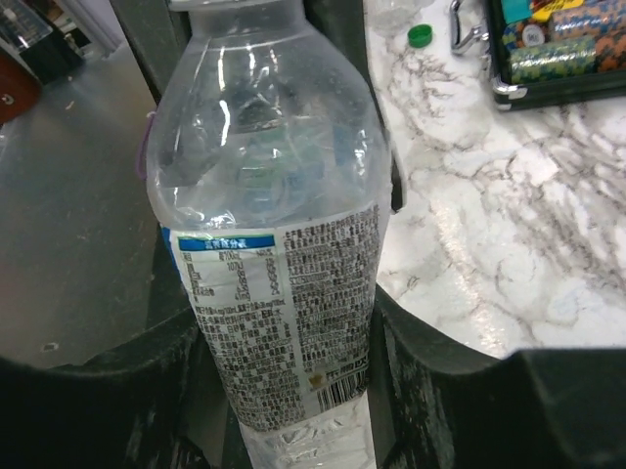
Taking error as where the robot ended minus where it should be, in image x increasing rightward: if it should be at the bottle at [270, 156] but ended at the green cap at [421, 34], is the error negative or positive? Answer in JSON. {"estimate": "positive"}
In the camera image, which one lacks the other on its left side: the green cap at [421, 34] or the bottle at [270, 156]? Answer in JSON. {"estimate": "the bottle"}
